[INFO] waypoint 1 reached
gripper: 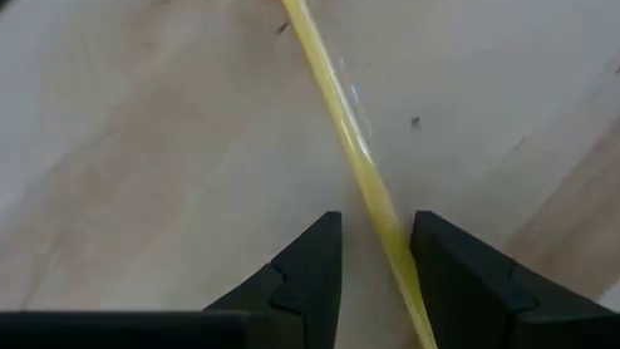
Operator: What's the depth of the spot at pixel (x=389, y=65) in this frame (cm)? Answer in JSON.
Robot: {"answer_cm": 11.4}
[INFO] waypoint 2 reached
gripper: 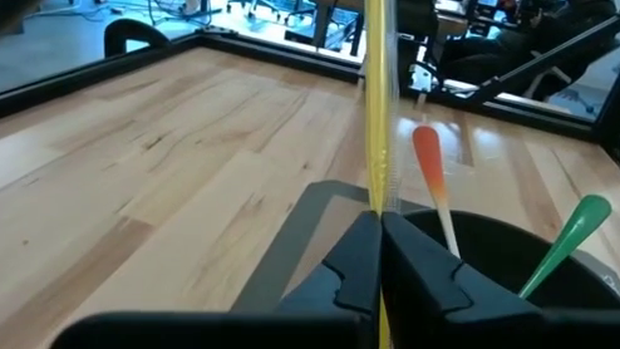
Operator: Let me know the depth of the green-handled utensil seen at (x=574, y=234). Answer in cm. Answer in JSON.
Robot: {"answer_cm": 23.4}
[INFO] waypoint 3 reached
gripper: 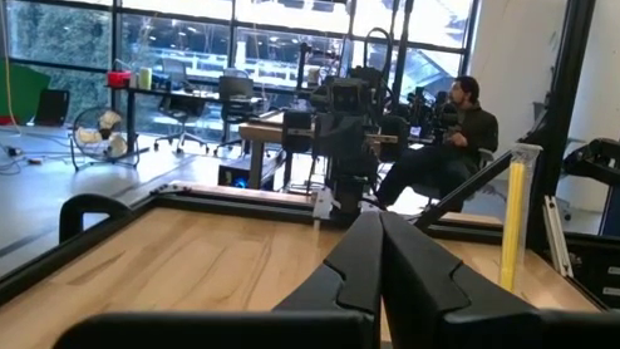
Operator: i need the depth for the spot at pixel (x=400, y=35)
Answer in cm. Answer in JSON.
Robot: {"answer_cm": 425.7}
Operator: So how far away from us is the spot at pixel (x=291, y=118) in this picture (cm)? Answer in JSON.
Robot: {"answer_cm": 62.4}
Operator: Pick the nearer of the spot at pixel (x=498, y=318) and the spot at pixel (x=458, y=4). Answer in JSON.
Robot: {"answer": "spot at pixel (x=498, y=318)"}
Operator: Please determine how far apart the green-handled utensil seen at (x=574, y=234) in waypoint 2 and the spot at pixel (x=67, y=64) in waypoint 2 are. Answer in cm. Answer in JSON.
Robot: {"answer_cm": 334.9}
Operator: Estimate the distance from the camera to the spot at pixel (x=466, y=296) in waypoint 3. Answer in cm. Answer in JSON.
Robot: {"answer_cm": 6.1}
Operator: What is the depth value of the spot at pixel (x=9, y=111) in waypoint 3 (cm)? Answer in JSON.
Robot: {"answer_cm": 451.7}
